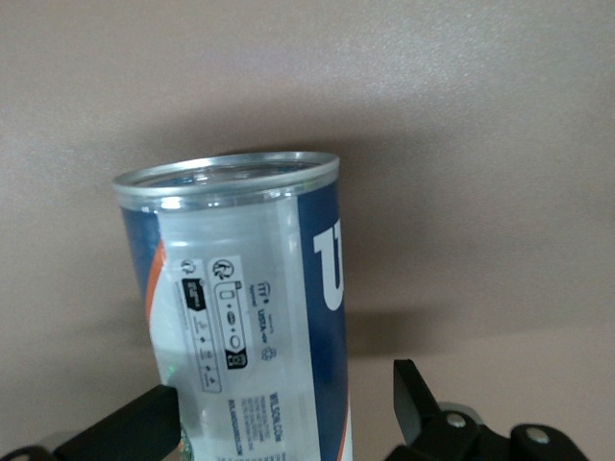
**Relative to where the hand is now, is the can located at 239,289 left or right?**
left

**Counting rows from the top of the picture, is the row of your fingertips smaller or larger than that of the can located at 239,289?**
larger

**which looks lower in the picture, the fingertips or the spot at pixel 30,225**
the fingertips

